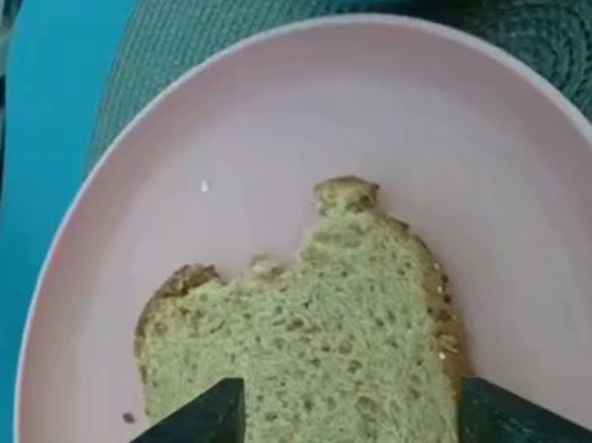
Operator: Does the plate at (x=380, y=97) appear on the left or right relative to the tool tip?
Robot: Right.
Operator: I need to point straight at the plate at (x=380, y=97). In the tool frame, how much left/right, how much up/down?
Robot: 13mm right; 53mm up.
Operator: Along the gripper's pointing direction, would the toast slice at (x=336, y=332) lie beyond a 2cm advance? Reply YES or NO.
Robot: YES.
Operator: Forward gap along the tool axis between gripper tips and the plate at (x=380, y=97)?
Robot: About 71mm.
